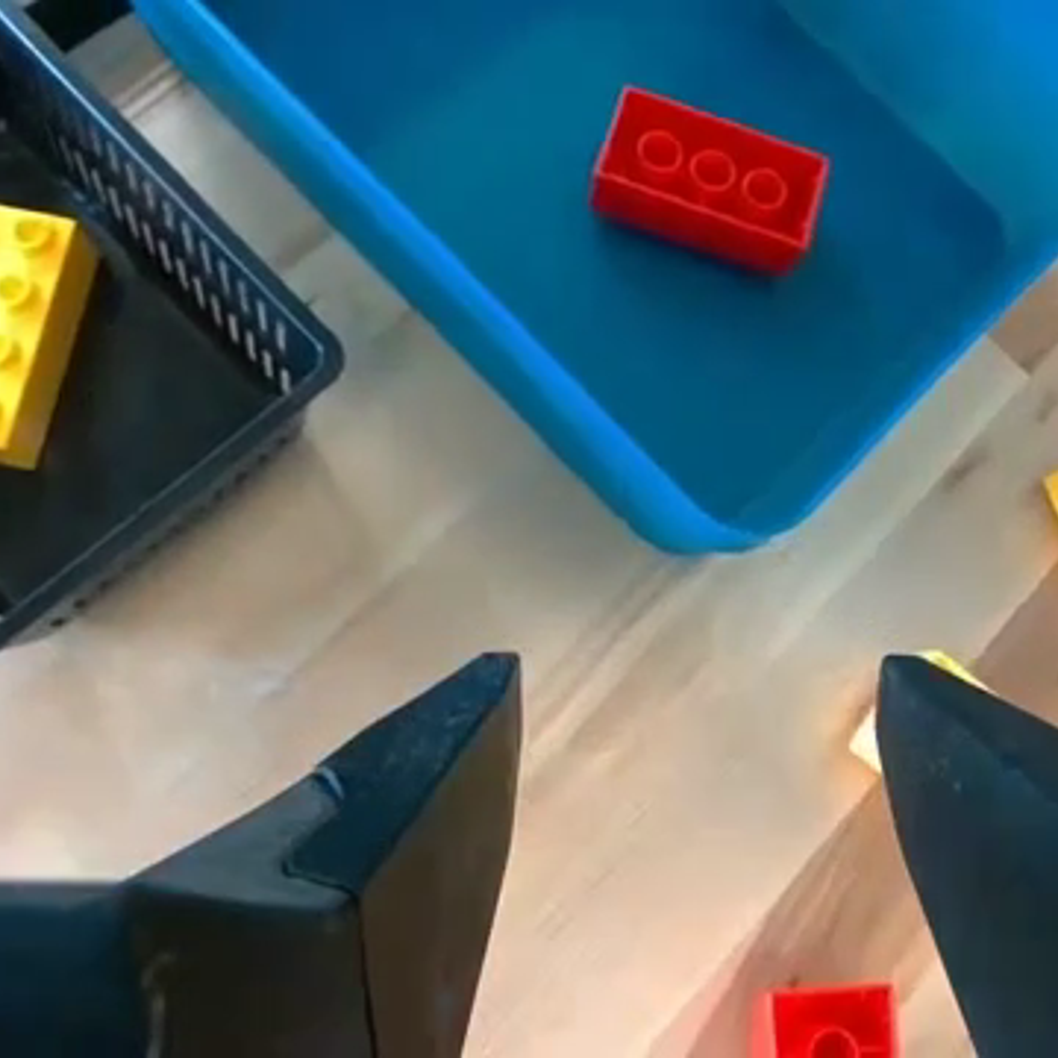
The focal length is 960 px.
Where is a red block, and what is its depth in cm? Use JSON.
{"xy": [703, 180], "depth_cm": 28.7}
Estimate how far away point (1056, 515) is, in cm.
29.8
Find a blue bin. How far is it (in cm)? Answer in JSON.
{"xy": [703, 380], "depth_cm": 28.9}
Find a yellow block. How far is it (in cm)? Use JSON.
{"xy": [7, 277], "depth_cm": 23.9}
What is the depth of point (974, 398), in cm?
30.4
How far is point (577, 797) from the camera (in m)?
0.255
